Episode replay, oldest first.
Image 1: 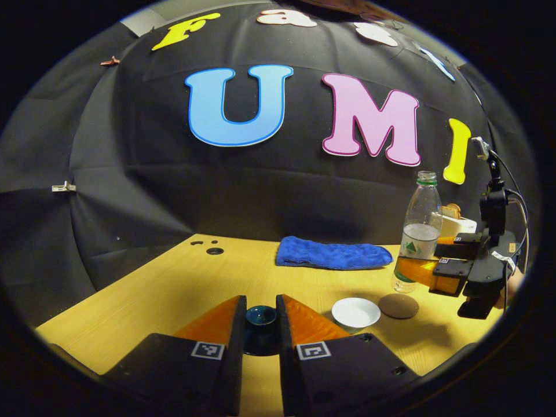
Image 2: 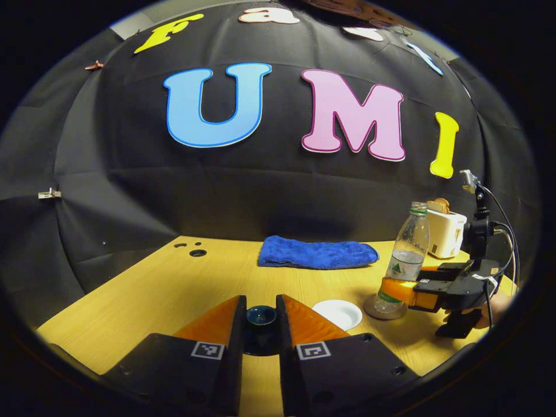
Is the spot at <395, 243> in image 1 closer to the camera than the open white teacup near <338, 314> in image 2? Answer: no
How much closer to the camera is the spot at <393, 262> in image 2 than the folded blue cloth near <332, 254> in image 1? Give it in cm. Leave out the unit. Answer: 28.2
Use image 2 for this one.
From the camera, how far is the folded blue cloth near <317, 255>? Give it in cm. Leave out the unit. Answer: 51.2
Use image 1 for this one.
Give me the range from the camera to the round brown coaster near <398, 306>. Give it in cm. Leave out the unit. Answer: 25.6
